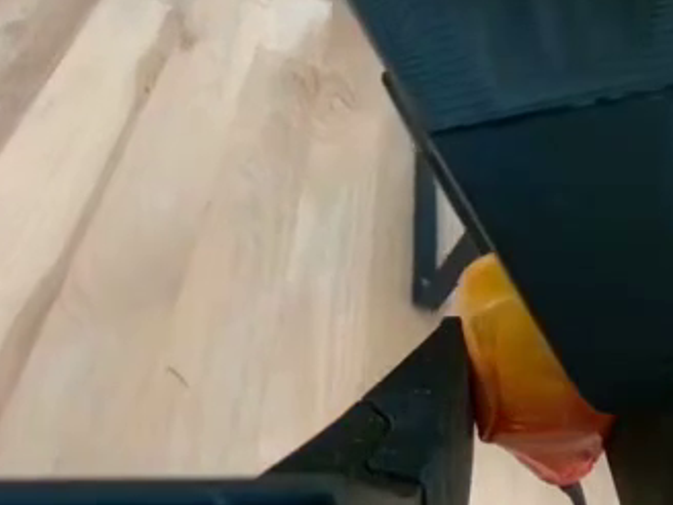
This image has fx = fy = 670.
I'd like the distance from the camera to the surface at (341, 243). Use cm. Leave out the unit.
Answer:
38.3
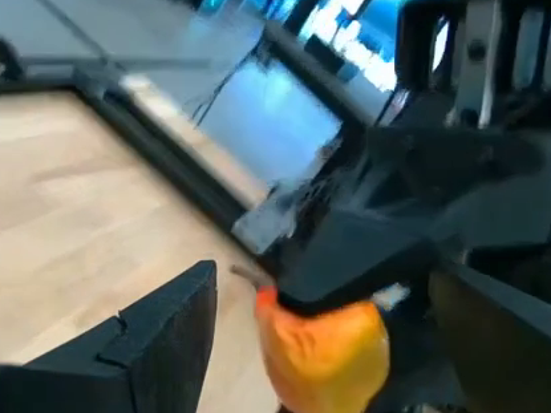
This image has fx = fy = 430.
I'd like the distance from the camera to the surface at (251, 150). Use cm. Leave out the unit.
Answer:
287.4
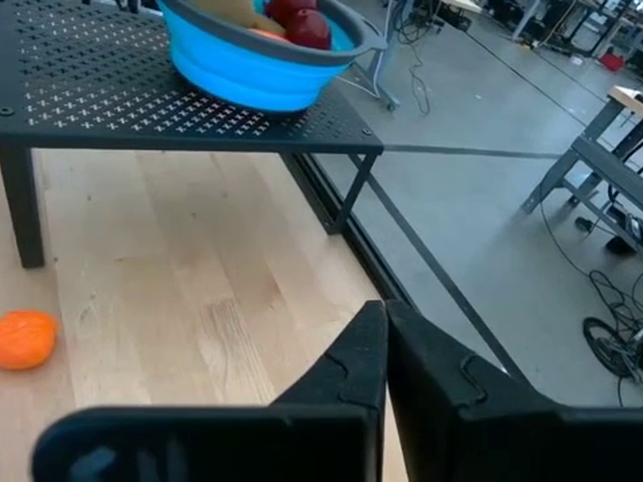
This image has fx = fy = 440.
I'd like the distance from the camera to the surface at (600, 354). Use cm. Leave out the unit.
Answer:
190.5
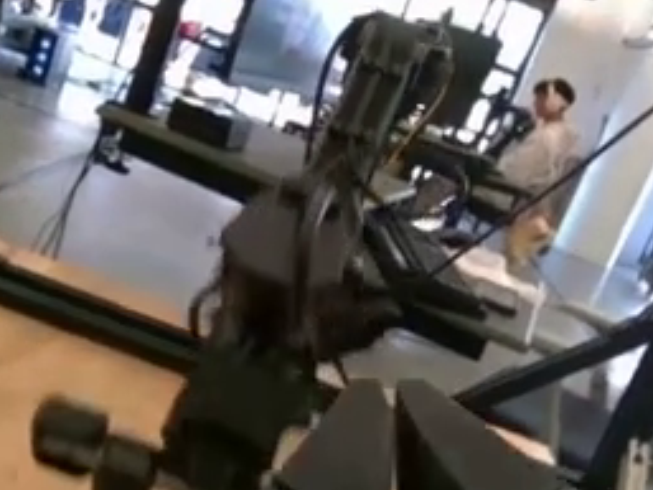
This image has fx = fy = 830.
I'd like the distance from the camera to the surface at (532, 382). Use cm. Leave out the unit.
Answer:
83.3
